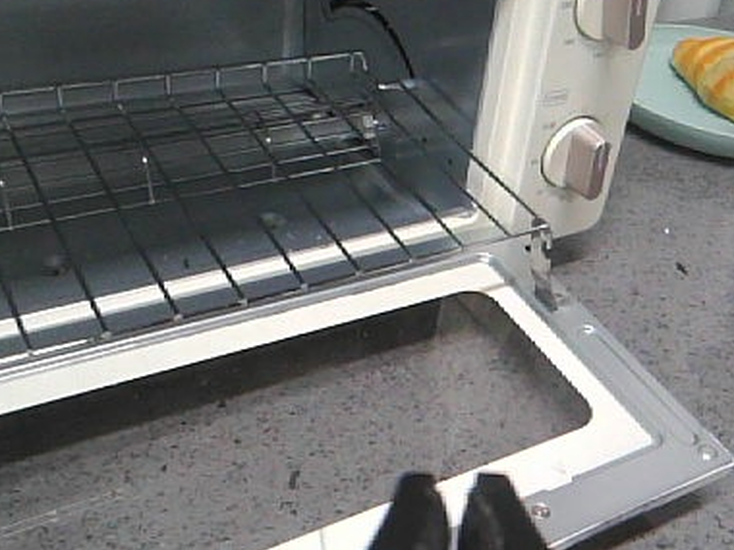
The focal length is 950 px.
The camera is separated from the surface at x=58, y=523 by 35 centimeters.
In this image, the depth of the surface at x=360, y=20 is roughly 50 centimeters.
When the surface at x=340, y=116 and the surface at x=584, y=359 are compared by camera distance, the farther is the surface at x=340, y=116.
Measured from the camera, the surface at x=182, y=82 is 52 centimeters away.
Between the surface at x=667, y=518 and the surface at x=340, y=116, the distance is 27 centimeters.
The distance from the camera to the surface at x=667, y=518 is 36 centimeters.
